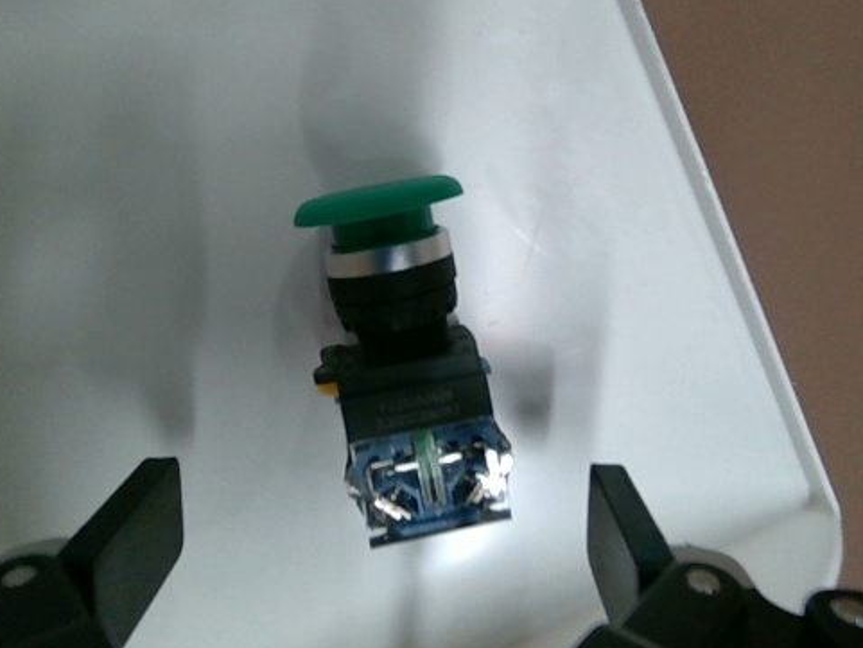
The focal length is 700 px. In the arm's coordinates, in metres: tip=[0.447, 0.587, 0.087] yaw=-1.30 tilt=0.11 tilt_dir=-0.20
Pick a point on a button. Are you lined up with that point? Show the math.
Button: pixel (393, 332)
Where the gripper would land: (391, 481)
Error right in the picture ≈ 0.002 m
Error up in the picture ≈ 0.036 m
Picture right, in the arm's axes = (cos(yaw), sin(yaw)) = (cos(-1.30), sin(-1.30)) = (0.267, -0.964)
Picture up, in the arm's axes = (-sin(yaw), cos(yaw)) = (0.964, 0.267)
Move = error right · picture right + error up · picture up = 0.002 · (0.267, -0.964) + 0.036 · (0.964, 0.267) = (0.035, 0.008) m
Goal = tip + move = (0.447, 0.587) + (0.035, 0.008) = (0.482, 0.595) m
Length of the move = √(0.035² + 0.008²) = 0.036 m
Lined up (within 0.02 m)? 0.036 ≥ 0.02, so no
